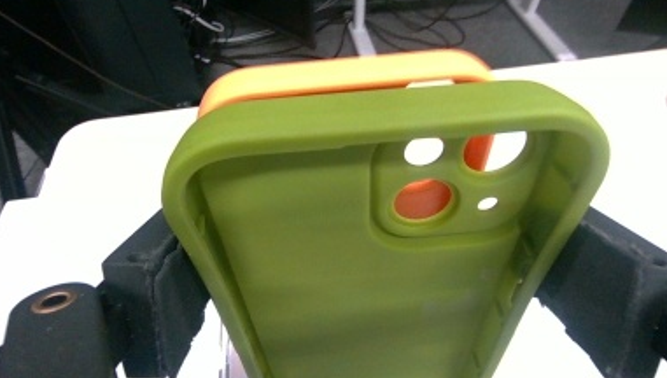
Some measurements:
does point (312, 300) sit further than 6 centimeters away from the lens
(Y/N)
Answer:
Y
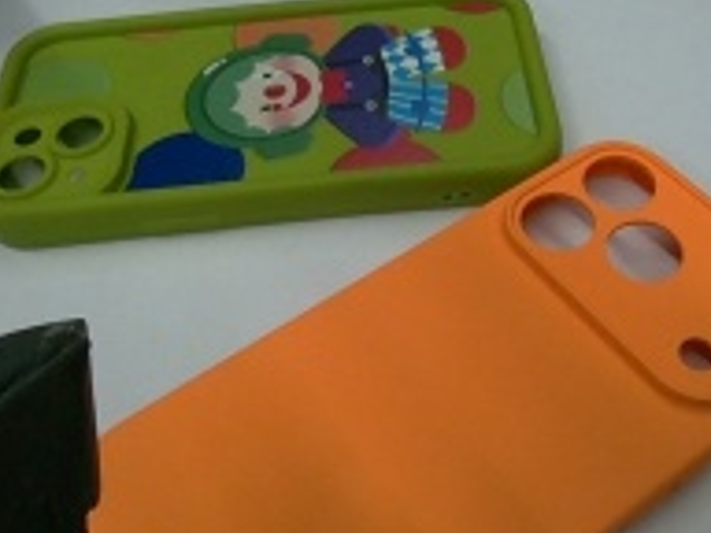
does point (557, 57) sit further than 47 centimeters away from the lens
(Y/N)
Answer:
N
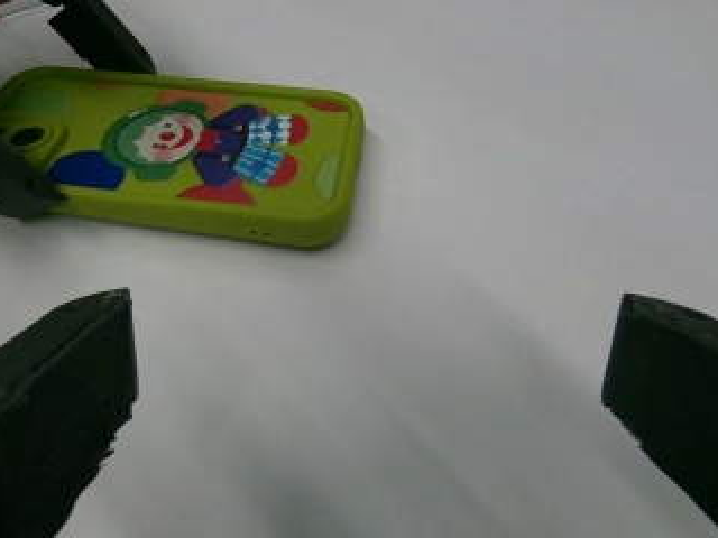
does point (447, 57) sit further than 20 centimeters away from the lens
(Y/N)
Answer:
Y
